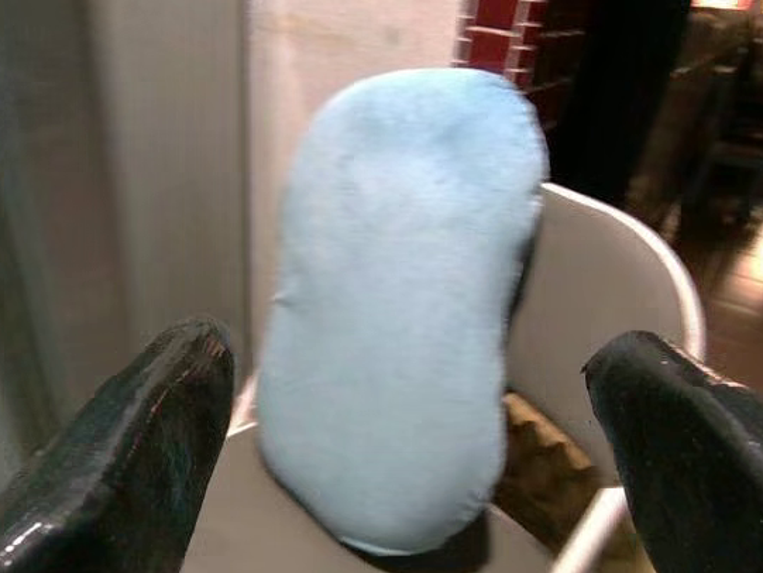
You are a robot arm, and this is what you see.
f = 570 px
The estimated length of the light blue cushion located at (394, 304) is 17 inches.
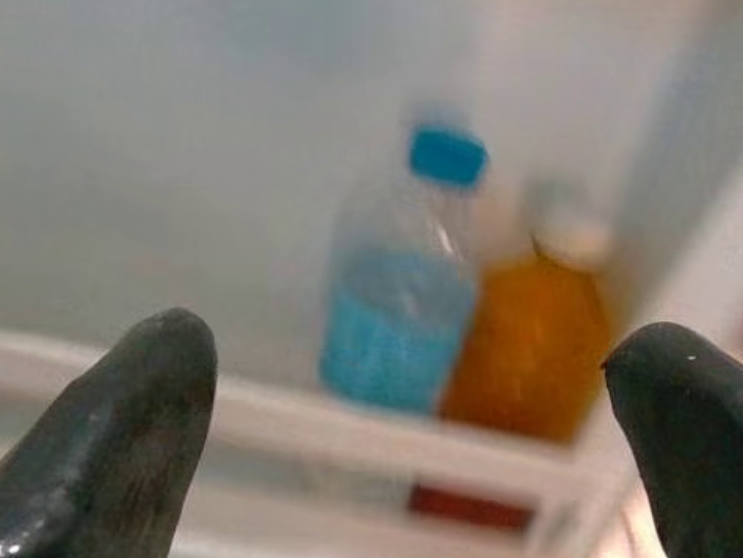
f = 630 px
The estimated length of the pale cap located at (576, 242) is 2 inches.
